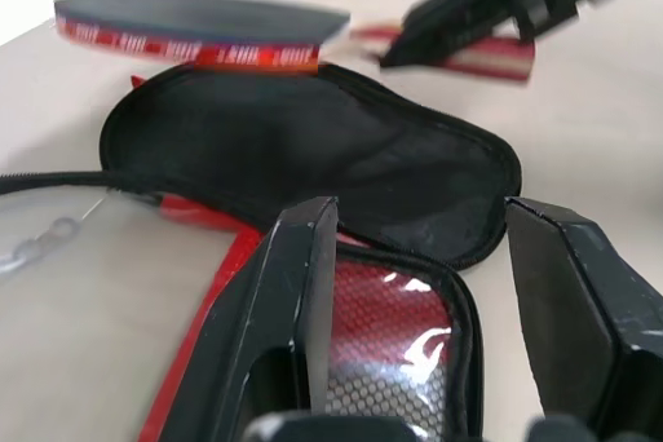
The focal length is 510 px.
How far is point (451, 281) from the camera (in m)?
0.238
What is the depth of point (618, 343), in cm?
6.2
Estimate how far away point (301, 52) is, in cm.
23.4
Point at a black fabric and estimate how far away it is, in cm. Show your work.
Position in the image: (421, 180)
Endpoints: (117, 107), (517, 193)
Size in pixels = √((517 - 117)² + (193 - 107)²) = 409 px
True size ≈ 27.0 cm
Depth = focal length · true size / size in pixels = 510 · 27.0 / 409 = 33.7 cm
